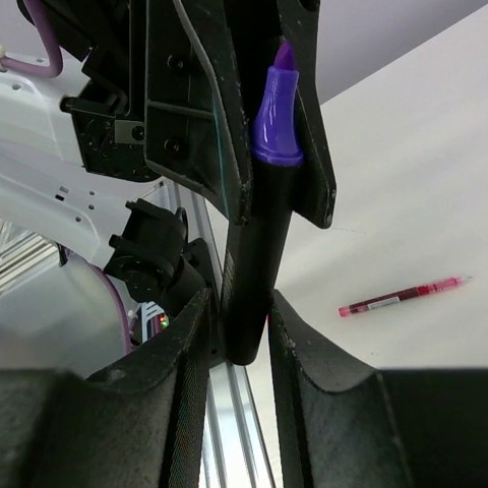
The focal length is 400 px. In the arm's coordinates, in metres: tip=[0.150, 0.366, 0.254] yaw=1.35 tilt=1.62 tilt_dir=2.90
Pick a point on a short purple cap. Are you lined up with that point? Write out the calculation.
Short purple cap: at (277, 146)
Where the gripper would land if it went straight down: (382, 463)
Offset right in the image ≈ 0.039 m (as if seen from straight overhead; perspective puts the point's pixel left of the landing spot)
Offset up in the image ≈ -0.002 m
Image right, in the arm's axes = (cos(yaw), sin(yaw)) = (cos(1.35), sin(1.35)) = (0.219, 0.976)
Image up, in the arm's axes = (-sin(yaw), cos(yaw)) = (-0.976, 0.219)
Move = offset right · image right + offset up · image up = 0.039 · (0.219, 0.976) + (-0.002) · (-0.976, 0.219) = (0.010, 0.038) m
New position = tip + move = (0.150, 0.366) + (0.010, 0.038) = (0.160, 0.404) m
Distance to move = √(0.010² + 0.038²) = 0.039 m
Lined up (within 0.02 m)? 0.039 ≥ 0.02, so no
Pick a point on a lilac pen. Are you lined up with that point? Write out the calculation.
Lilac pen: at (256, 244)
Where the gripper would land if it went straight down: (382, 463)
Offset right in the image ≈ 0.022 m (as if seen from straight overhead; perspective puts the point's pixel left of the landing spot)
Offset up in the image ≈ -0.008 m (as if seen from straight overhead; perspective puts the point's pixel above the landing spot)
Image right, in the arm's axes = (cos(yaw), sin(yaw)) = (cos(1.35), sin(1.35)) = (0.219, 0.976)
Image up, in the arm's axes = (-sin(yaw), cos(yaw)) = (-0.976, 0.219)
Move = offset right · image right + offset up · image up = 0.022 · (0.219, 0.976) + (-0.008) · (-0.976, 0.219) = (0.013, 0.020) m
New position = tip + move = (0.150, 0.366) + (0.013, 0.020) = (0.163, 0.386) m
Distance to move = √(0.013² + 0.020²) = 0.024 m
Lined up (within 0.02 m)? 0.024 ≥ 0.02, so no
